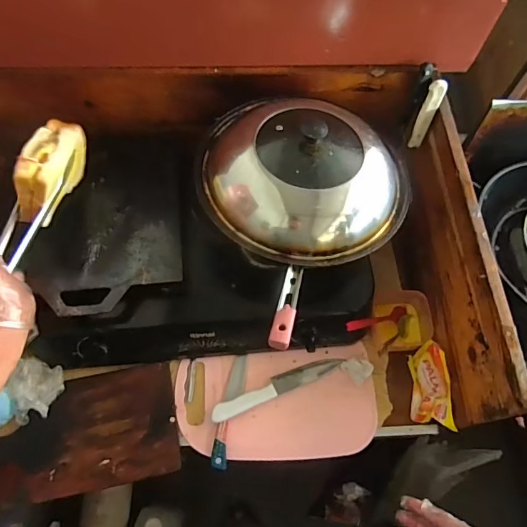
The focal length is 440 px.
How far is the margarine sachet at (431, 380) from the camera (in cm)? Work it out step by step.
Edge pixels: (430, 340), (442, 426)
Physical size ≈ 14.1 cm
Size in pixels = sqrt((442 - 430)^2 + (426 - 340)^2) = 87 px
Distance = focal length * physical size / size in pixels = 440 * 14.1 / 87 = 71.3 cm
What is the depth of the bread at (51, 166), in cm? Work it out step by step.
Edge pixels: (68, 123), (42, 227)
Physical size ≈ 15.8 cm
Size in pixels = sqrt((68 - 42)^2 + (227 - 123)^2) = 107 px
Distance = focal length * physical size / size in pixels = 440 * 15.8 / 107 = 65.0 cm
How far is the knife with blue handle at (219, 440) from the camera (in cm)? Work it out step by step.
Edge pixels: (242, 355), (215, 469)
Physical size ≈ 19.5 cm
Size in pixels = sqrt((242 - 215)^2 + (469 - 355)^2) = 117 px
Distance = focal length * physical size / size in pixels = 440 * 19.5 / 117 = 73.3 cm
